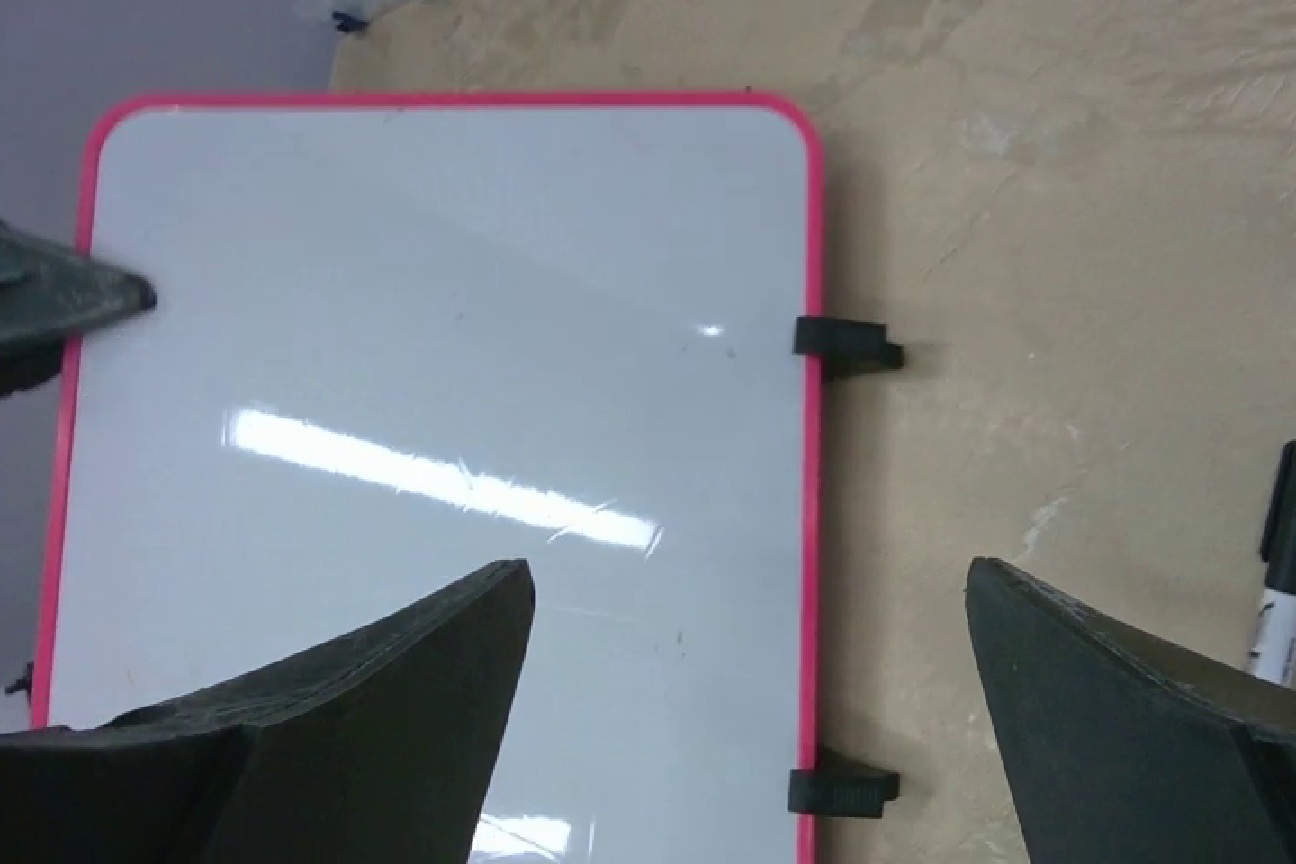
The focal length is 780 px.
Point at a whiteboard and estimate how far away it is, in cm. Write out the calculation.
Location: (456, 369)
Edge pixels: (59, 471), (816, 480)
Span in the image = √((816 − 59)² + (480 − 471)²) = 757 px
Real span ≈ 28.2 cm
Distance = focal length × real span / span in the image = 780 × 28.2 / 757 = 29.1 cm
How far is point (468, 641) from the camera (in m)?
0.112
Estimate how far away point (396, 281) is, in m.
0.287
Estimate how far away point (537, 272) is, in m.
0.284
